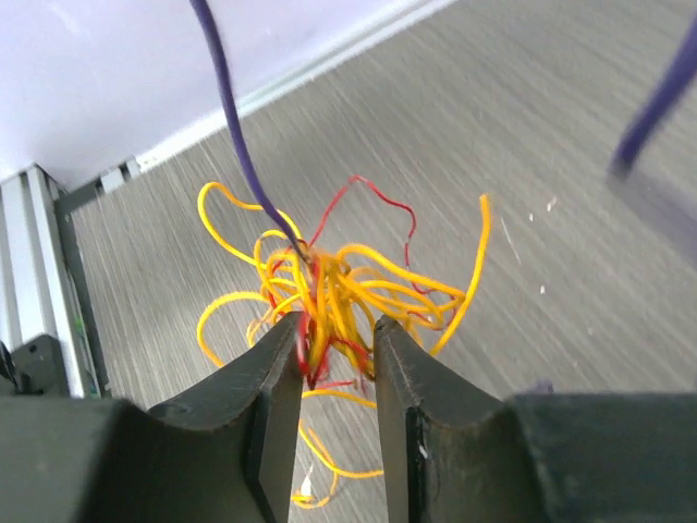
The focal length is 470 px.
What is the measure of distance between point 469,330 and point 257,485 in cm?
23.6

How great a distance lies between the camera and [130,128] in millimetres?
499

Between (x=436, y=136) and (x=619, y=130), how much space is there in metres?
0.13

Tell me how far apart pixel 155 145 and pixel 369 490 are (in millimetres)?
411

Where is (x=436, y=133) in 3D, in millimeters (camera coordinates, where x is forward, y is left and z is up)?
(383, -71, 104)

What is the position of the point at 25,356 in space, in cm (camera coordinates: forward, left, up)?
(35.0, 24.4, -7.2)

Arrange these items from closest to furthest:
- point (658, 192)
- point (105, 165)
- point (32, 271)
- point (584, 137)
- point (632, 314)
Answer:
point (632, 314) < point (658, 192) < point (584, 137) < point (32, 271) < point (105, 165)

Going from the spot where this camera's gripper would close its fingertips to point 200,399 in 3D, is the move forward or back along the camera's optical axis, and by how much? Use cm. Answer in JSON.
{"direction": "back", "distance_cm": 6.9}

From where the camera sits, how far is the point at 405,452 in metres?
0.08

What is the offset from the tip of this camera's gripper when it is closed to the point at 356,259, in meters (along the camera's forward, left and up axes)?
(0.193, -0.010, 0.021)

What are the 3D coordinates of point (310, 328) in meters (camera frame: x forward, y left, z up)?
(0.148, 0.012, -0.021)

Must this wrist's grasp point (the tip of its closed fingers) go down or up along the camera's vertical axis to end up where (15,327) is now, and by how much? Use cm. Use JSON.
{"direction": "down", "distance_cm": 3.3}

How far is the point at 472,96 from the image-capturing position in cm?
39.4

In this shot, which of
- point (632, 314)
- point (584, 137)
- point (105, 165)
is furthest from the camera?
point (105, 165)

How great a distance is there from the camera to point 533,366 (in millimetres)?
276

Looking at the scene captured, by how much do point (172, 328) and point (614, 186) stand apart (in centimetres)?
32.9

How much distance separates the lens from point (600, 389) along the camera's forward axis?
261mm

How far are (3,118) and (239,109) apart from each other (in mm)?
216

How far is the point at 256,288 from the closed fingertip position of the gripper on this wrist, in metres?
0.21

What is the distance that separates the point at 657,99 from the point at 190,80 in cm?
42.5

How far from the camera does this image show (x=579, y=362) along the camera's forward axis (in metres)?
0.27

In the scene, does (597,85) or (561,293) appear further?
(597,85)

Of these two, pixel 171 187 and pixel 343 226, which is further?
pixel 171 187

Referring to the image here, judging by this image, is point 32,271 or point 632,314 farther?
point 32,271

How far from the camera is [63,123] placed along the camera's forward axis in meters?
0.46

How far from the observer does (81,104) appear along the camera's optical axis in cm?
45.9

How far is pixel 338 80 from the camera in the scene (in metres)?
0.44
